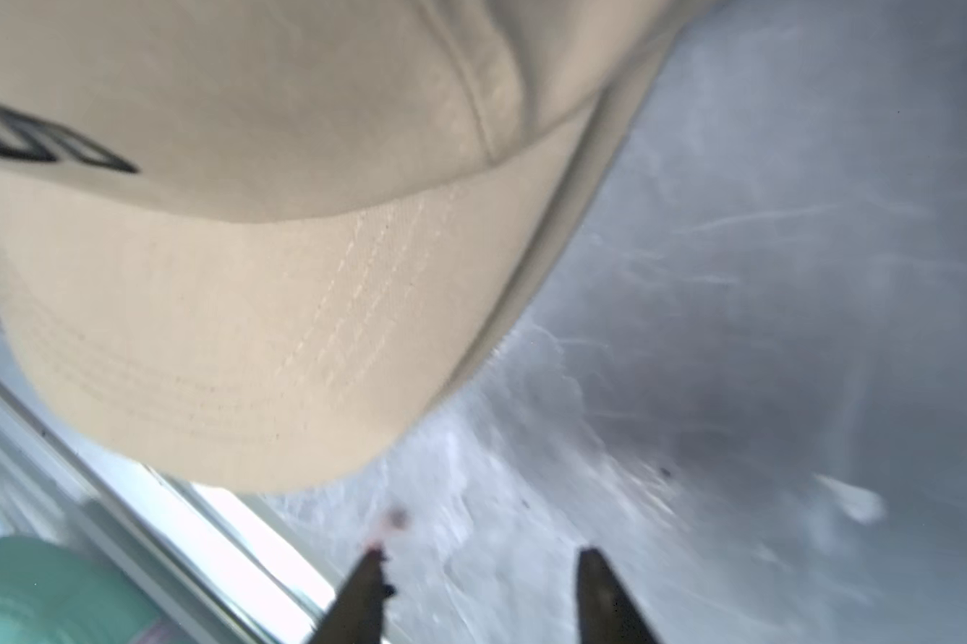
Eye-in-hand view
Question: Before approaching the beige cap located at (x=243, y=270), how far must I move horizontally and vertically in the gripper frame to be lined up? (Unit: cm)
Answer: It's 6.4 centimeters to the left and 3.7 centimeters up.

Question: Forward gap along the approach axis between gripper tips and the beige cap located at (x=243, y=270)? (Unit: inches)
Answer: Around 2.2 inches to go.

